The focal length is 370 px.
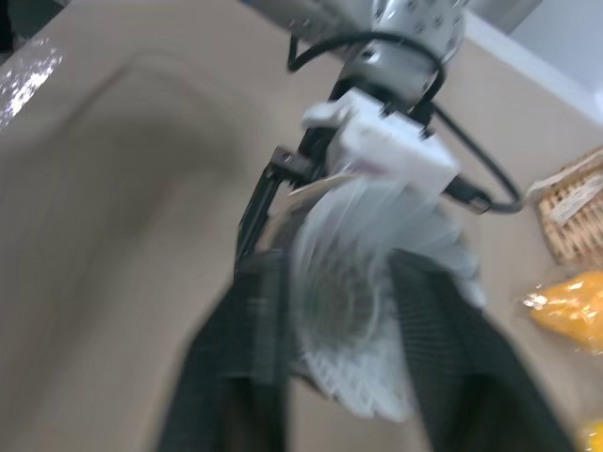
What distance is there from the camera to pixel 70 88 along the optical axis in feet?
0.838

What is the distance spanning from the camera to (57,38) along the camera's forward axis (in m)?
0.272

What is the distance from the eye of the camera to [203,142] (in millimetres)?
278

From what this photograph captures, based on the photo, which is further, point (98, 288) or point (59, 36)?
point (59, 36)

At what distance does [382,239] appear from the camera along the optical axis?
0.103 metres

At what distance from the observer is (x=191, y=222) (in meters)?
0.242

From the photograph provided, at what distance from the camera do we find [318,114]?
0.197 m

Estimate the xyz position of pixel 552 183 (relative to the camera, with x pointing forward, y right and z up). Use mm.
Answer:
(400, 272, 48)

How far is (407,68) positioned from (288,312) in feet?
0.551

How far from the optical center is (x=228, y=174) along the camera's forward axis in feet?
0.896

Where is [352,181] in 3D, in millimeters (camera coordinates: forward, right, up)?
(104, 14, 13)

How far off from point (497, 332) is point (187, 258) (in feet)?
0.640

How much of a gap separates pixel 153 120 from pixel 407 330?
253mm

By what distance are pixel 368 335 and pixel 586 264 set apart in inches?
14.91

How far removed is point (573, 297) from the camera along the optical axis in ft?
1.009

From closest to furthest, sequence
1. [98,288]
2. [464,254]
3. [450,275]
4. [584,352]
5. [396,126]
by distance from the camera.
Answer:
[450,275] → [464,254] → [396,126] → [98,288] → [584,352]

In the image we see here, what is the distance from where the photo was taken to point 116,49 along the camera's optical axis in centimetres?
28.9

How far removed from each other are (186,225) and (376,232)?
16.8 cm

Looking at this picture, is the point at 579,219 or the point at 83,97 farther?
the point at 579,219

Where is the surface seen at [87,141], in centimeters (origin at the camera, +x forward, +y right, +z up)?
(24.1, -14.2, 5.6)

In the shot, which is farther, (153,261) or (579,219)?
(579,219)

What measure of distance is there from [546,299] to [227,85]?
33.0 cm

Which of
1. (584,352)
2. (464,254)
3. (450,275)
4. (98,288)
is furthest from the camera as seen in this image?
(584,352)
